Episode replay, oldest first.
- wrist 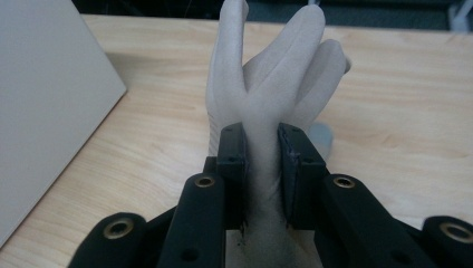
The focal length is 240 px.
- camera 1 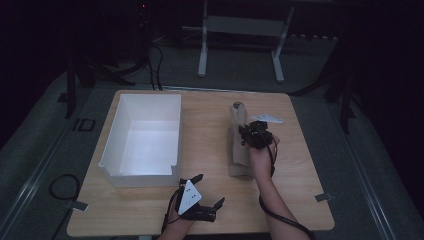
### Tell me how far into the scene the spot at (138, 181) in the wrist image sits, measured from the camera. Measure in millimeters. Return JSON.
{"estimate_mm": 233}

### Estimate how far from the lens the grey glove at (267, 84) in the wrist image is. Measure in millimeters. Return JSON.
{"estimate_mm": 101}

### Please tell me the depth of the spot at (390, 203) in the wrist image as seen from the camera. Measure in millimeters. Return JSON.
{"estimate_mm": 192}

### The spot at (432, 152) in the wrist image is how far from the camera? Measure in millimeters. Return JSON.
{"estimate_mm": 214}

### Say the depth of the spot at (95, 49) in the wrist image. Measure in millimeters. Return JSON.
{"estimate_mm": 260}

